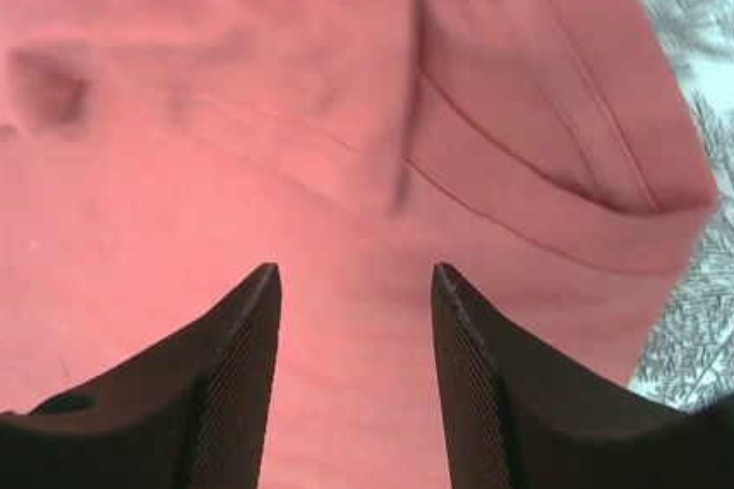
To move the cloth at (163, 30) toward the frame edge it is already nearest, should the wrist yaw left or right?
right
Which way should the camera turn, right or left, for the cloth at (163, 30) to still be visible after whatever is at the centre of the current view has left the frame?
left
